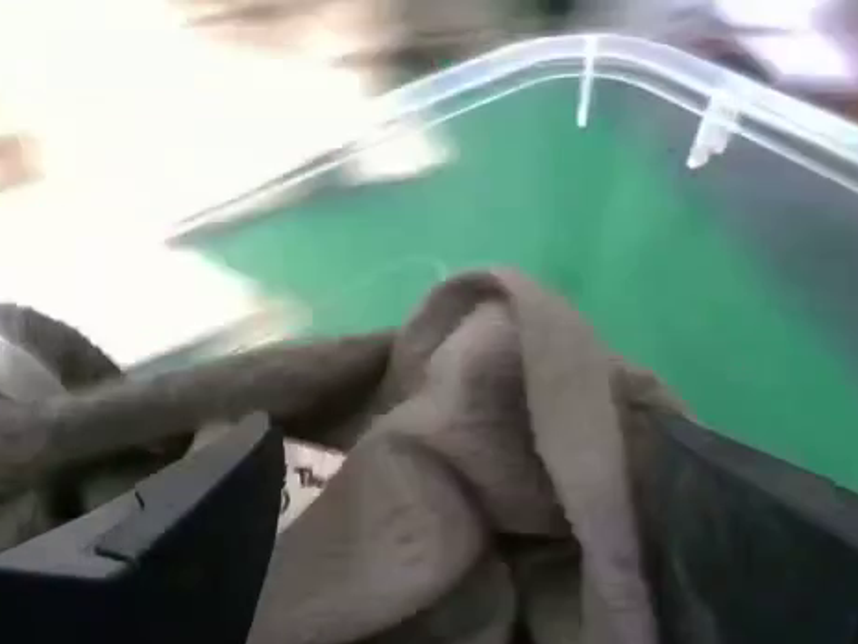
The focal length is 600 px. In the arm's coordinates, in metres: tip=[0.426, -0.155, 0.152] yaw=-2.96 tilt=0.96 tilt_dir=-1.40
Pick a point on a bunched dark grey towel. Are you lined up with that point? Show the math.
Bunched dark grey towel: at (513, 445)
Spot straight below the gripper: (459, 455)
Gap right in the picture ≈ 0.011 m
Gap up in the picture ≈ 0.002 m
Picture right, in the arm's axes = (cos(yaw), sin(yaw)) = (cos(-2.96), sin(-2.96)) = (-0.984, -0.181)
Picture up, in the arm's axes = (-sin(yaw), cos(yaw)) = (0.181, -0.984)
Move = gap right · picture right + gap up · picture up = 0.011 · (-0.984, -0.181) + 0.002 · (0.181, -0.984) = (-0.010, -0.004) m
New position = tip + move = (0.426, -0.155) + (-0.010, -0.004) = (0.416, -0.159) m
Length of the move = √((-0.010)² + (-0.004)²) = 0.011 m
Lined up (within 0.02 m)? 0.011 < 0.02, so yes
